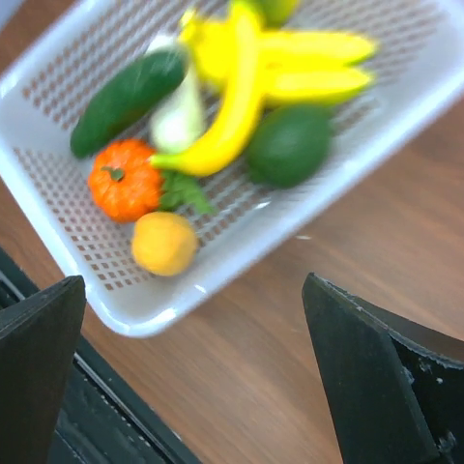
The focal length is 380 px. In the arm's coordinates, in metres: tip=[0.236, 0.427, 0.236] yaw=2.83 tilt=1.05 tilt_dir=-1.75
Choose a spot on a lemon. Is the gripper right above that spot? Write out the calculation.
Lemon: pixel (165, 241)
Spot straight below the gripper: (248, 292)
Gap right in the picture ≈ -0.066 m
Gap up in the picture ≈ 0.044 m
Picture right, in the arm's axes = (cos(yaw), sin(yaw)) = (cos(2.83), sin(2.83)) = (-0.952, 0.307)
Picture up, in the arm's axes = (-sin(yaw), cos(yaw)) = (-0.307, -0.952)
Move = gap right × picture right + gap up × picture up = -0.066 × (-0.952, 0.307) + 0.044 × (-0.307, -0.952) = (0.049, -0.062) m
Goal = tip + move = (0.236, 0.427) + (0.049, -0.062) = (0.285, 0.365) m
Distance to move = √(0.049² + (-0.062)²) = 0.079 m
Lined up (within 0.02 m)? 0.079 ≥ 0.02, so no
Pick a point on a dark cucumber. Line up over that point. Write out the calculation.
Dark cucumber: pixel (151, 77)
Spot straight below the gripper: (248, 292)
Gap right in the picture ≈ -0.066 m
Gap up in the picture ≈ 0.174 m
Picture right, in the arm's axes = (cos(yaw), sin(yaw)) = (cos(2.83), sin(2.83)) = (-0.952, 0.307)
Picture up, in the arm's axes = (-sin(yaw), cos(yaw)) = (-0.307, -0.952)
Move = gap right × picture right + gap up × picture up = -0.066 × (-0.952, 0.307) + 0.174 × (-0.307, -0.952) = (0.009, -0.186) m
Goal = tip + move = (0.236, 0.427) + (0.009, -0.186) = (0.245, 0.241) m
Distance to move = √(0.009² + (-0.186)²) = 0.186 m
Lined up to begin with (within 0.02 m)? 0.186 ≥ 0.02, so no
